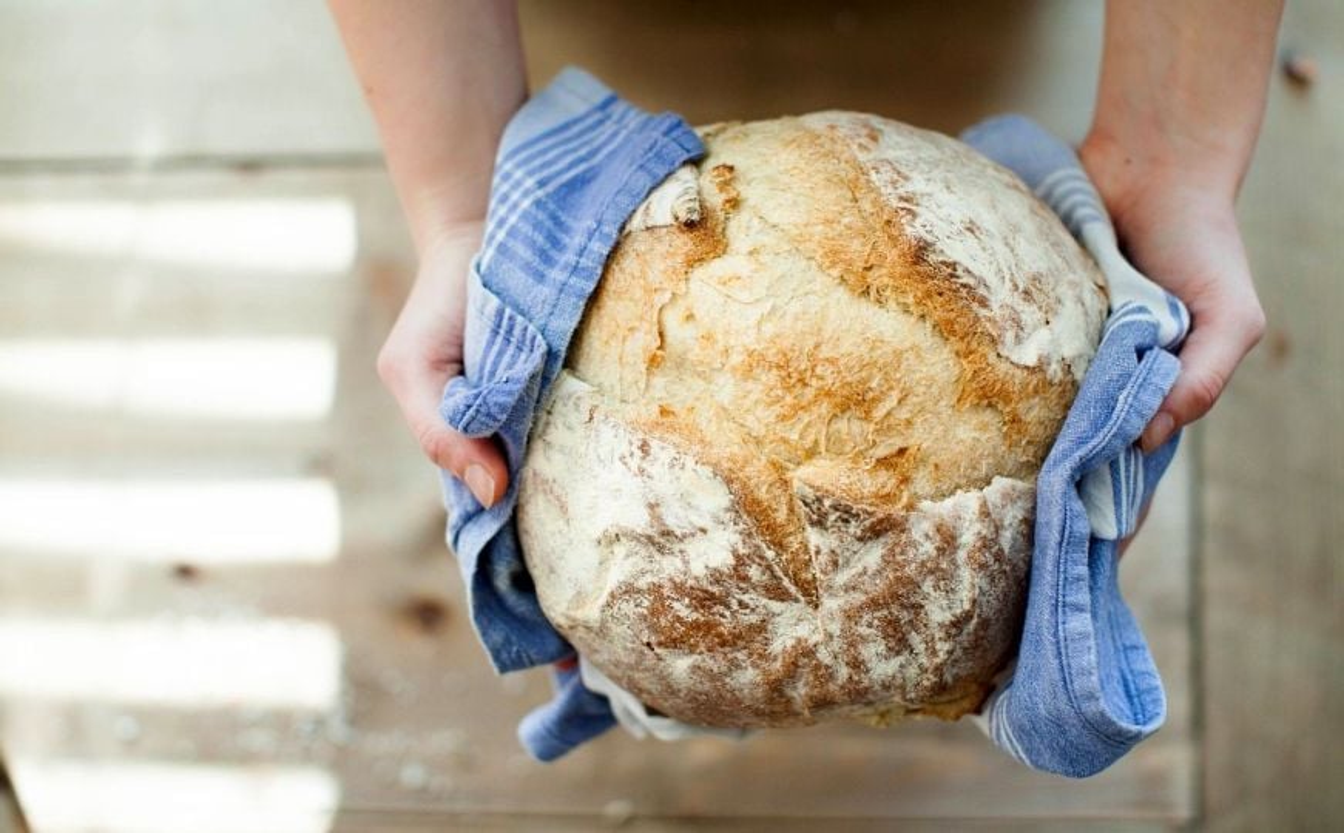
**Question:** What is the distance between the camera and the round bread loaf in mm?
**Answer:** 718

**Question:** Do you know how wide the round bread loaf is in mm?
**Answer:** 260

